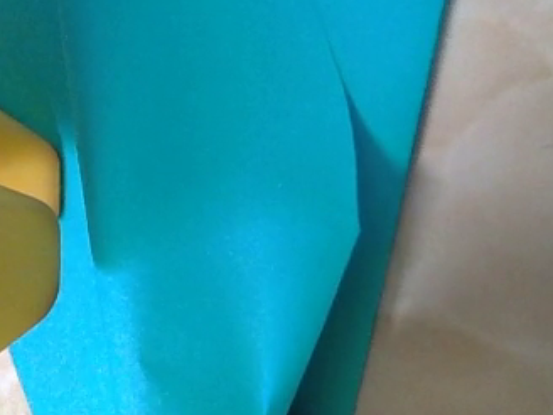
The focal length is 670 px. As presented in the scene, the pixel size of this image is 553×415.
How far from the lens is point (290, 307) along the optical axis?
0.09 metres

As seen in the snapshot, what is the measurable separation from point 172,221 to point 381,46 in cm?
4.2

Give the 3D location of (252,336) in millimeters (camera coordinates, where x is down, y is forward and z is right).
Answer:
(18, 91, -3)

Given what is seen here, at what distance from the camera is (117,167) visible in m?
0.10

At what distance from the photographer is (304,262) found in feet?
0.28

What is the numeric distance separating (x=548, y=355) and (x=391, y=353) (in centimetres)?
1.9

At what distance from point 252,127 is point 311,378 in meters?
0.03

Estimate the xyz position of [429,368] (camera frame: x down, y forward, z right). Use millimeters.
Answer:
(19, 77, 18)

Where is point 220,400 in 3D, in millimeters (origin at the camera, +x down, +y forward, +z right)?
(29, 98, -8)

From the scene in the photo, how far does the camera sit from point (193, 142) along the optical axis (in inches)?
3.68

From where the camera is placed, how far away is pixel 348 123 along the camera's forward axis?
0.08 m

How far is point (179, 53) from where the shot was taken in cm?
9.2

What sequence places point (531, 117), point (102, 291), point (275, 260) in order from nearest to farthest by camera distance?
point (531, 117)
point (275, 260)
point (102, 291)

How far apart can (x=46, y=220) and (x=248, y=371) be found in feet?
0.11

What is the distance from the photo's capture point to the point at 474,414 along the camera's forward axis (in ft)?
0.24

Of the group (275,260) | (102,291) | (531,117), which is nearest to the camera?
(531,117)

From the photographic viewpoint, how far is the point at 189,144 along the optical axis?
0.09m

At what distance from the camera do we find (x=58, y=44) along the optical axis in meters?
0.11

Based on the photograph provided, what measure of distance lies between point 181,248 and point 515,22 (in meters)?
0.06

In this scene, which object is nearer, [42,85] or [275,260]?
[275,260]

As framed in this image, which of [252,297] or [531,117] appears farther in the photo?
[252,297]

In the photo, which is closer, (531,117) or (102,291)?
(531,117)
